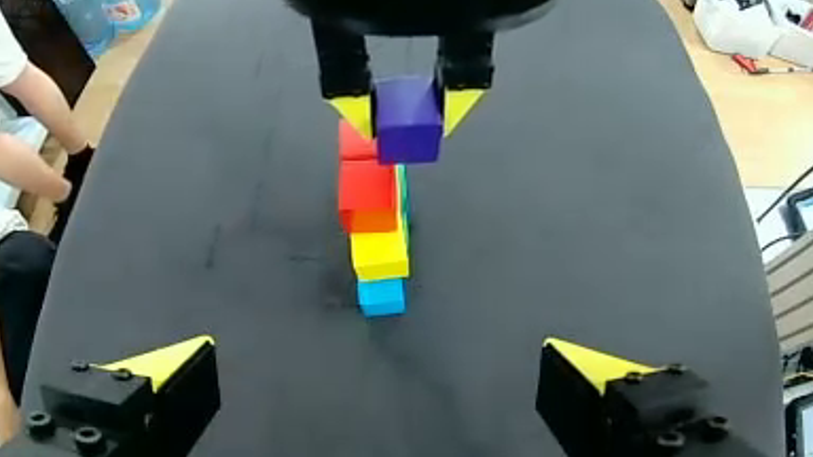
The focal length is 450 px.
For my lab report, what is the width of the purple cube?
3.1 cm
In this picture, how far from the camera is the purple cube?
20.7 cm
